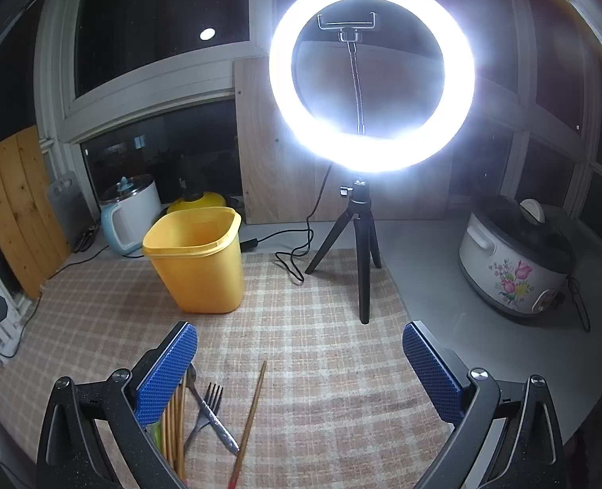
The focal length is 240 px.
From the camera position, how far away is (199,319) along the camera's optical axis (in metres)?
0.364

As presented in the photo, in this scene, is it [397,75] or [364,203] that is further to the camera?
[397,75]

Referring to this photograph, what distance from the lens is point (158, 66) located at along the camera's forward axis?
406 millimetres

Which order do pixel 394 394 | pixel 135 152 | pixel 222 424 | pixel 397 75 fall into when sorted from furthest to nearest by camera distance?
pixel 135 152 > pixel 397 75 > pixel 394 394 > pixel 222 424

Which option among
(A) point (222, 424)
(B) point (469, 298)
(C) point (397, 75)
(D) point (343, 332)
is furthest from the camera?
(C) point (397, 75)

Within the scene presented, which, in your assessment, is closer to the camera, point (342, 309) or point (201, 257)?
point (201, 257)

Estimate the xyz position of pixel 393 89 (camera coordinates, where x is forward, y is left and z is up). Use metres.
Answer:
(0.459, -0.213, 0.362)

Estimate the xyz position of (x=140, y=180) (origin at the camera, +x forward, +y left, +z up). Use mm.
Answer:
(526, 419, 170)

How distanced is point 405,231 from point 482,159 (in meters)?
0.446

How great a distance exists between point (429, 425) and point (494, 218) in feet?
1.159

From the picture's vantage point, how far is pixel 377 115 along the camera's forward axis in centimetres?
48.9

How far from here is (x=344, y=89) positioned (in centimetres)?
46.0

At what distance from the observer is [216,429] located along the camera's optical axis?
22.0 centimetres

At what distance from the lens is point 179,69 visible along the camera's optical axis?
16.59 inches

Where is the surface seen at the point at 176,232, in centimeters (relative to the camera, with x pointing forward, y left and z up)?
(37.6, 21.0, 2.2)

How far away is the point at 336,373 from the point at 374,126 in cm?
50.8

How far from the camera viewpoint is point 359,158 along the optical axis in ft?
0.921

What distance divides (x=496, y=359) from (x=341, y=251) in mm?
373

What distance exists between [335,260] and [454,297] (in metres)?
0.250

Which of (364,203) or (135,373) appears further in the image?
(364,203)

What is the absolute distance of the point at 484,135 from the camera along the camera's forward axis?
1.892 feet

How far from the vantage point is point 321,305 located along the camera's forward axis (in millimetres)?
390

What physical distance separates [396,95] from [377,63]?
0.088 m
